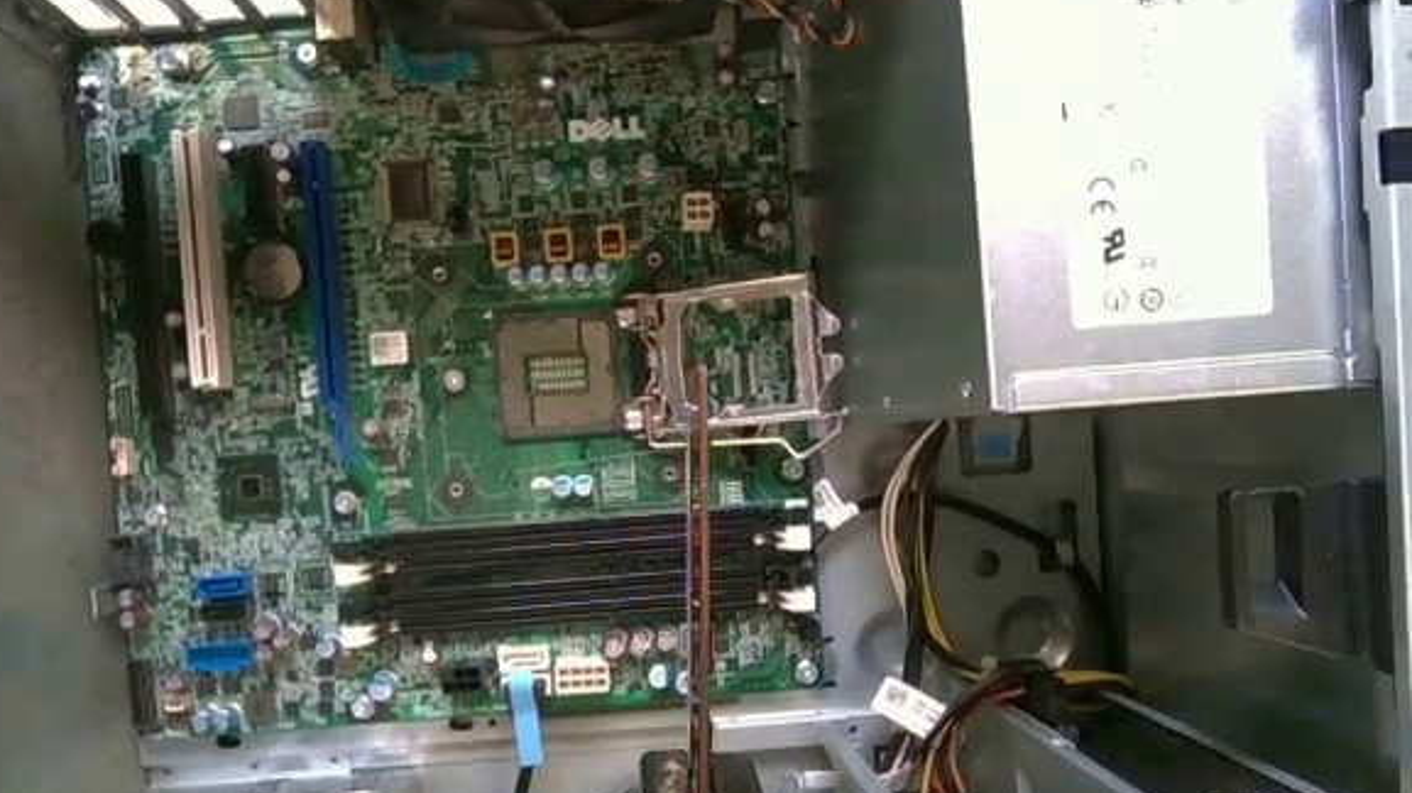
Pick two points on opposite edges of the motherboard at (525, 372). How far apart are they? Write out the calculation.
Real span ≈ 25.0 cm
Edges: (108, 387), (835, 362)
Span in pixels = √((835 − 108)² + (387 − 362)²) = 727 px
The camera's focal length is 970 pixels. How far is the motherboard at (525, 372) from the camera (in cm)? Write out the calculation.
Distance from the camera = focal length × real span ÷ span in pixels = 970 × 25.0 ÷ 727 = 33.4 cm
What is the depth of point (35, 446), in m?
0.300
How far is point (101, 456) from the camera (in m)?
0.336
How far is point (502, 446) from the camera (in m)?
0.340
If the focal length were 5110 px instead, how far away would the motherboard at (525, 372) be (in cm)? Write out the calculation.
Distance from the camera = focal length × real span ÷ span in pixels = 5110 × 25.0 ÷ 727 = 175.7 cm
